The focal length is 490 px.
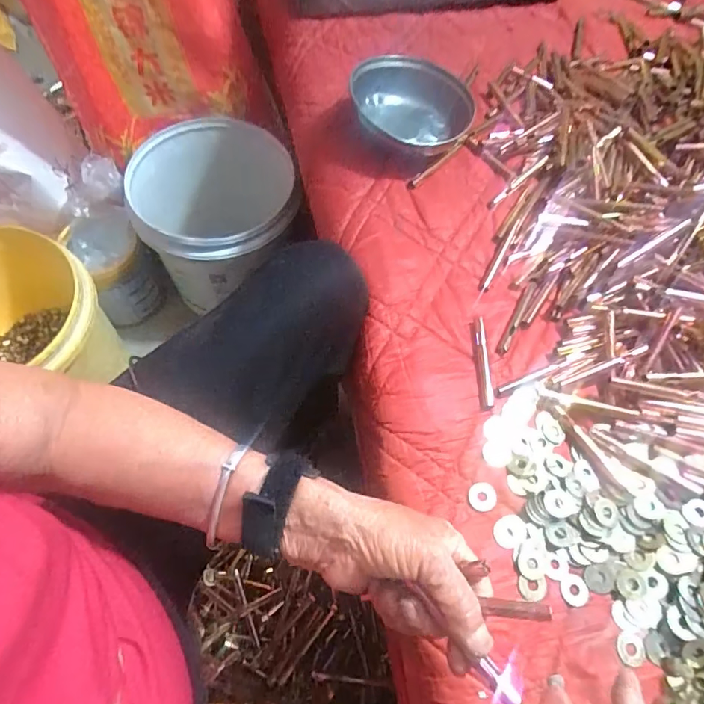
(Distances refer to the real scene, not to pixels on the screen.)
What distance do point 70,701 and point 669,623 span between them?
39.6 cm

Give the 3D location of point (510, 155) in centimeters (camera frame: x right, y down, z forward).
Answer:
(18.5, -23.0, 56.9)

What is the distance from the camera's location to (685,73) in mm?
652

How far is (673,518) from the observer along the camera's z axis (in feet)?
1.280

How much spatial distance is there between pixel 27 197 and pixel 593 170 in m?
0.916

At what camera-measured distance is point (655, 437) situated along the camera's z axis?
42.4 centimetres

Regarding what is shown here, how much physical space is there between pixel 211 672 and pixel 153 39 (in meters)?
0.880

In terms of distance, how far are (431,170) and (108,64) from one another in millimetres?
564

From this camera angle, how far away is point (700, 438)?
1.375 feet

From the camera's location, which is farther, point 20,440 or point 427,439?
point 427,439

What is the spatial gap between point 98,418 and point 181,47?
27.48 inches

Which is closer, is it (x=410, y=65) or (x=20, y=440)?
(x=20, y=440)

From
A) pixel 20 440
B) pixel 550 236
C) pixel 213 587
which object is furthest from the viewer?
pixel 213 587

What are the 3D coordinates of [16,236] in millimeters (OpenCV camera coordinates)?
(-505, -174, 736)

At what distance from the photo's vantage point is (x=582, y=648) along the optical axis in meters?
0.357

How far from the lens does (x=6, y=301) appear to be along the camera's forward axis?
0.841 meters

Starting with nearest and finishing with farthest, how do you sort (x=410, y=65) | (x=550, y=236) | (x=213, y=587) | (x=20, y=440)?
(x=20, y=440)
(x=550, y=236)
(x=410, y=65)
(x=213, y=587)

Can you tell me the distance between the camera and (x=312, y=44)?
664 millimetres

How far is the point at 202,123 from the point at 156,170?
118 mm

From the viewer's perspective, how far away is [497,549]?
0.383 m

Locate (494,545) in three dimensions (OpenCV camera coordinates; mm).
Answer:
(112, 152, 384)

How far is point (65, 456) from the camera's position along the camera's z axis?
11.66 inches

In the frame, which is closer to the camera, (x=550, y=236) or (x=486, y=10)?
(x=550, y=236)
